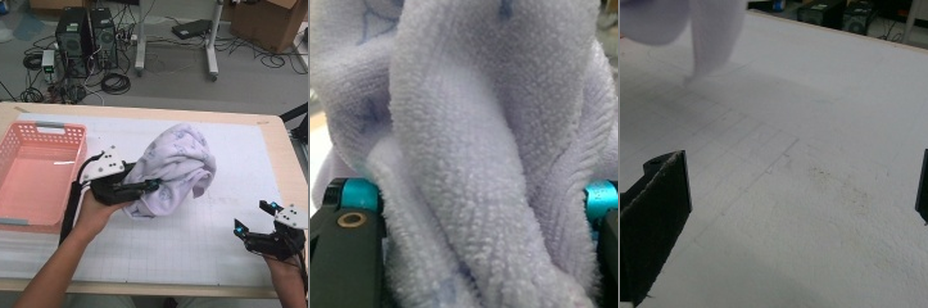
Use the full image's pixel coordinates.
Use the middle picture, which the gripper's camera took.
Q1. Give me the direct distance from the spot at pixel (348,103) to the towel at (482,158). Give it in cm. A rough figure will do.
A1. 4 centimeters.

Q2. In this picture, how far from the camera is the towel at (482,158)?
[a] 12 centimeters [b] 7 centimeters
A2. [b] 7 centimeters

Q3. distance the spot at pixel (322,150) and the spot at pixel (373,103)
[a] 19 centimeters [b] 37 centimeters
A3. [b] 37 centimeters

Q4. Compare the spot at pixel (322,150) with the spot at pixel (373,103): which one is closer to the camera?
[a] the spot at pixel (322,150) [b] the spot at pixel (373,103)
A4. [b] the spot at pixel (373,103)

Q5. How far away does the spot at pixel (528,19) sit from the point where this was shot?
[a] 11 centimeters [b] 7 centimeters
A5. [b] 7 centimeters

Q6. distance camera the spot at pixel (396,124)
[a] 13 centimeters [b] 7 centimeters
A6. [b] 7 centimeters

